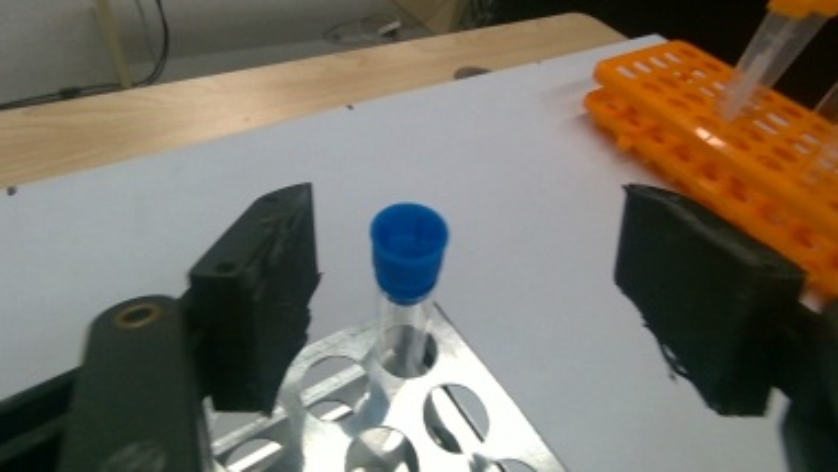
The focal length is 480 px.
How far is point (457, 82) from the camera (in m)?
0.39
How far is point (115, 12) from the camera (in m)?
1.48
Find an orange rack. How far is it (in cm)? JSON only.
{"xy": [740, 163], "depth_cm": 29.3}
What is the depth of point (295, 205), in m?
0.09
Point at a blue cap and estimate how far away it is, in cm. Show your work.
Location: (406, 227)
Endpoints: (409, 205), (409, 304)
Size in the image = 304 - 205 = 99 px
Real size ≈ 2.2 cm
Depth = focal length × real size / size in the image = 480 × 2.2 / 99 = 10.7 cm
